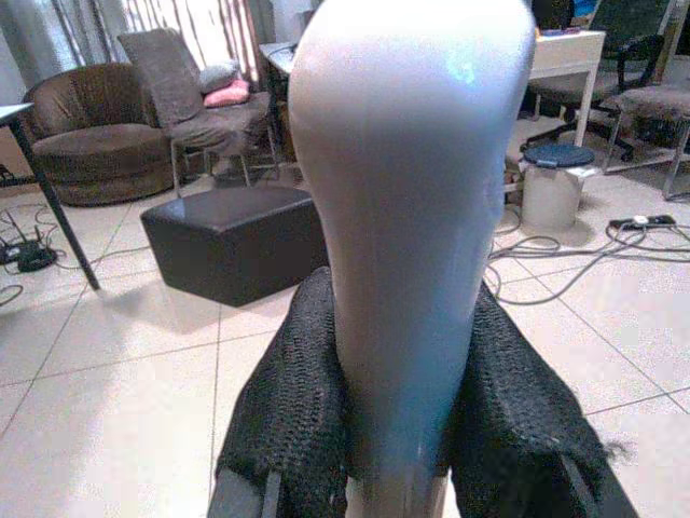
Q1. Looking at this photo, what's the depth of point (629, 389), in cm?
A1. The camera sees point (629, 389) at a depth of 100.9 cm.

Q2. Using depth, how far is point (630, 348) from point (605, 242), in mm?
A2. The direct distance between point (630, 348) and point (605, 242) works out to 545 mm.

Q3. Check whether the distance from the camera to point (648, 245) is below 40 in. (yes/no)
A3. No.

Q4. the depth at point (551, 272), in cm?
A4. Seen from the camera, point (551, 272) lies at a depth of 140.6 cm.

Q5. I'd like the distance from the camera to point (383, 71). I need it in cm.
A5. The distance between the lens and point (383, 71) is 5.7 cm.

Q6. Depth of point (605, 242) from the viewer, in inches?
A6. Point (605, 242) has a depth from the camera of 60.5 in.

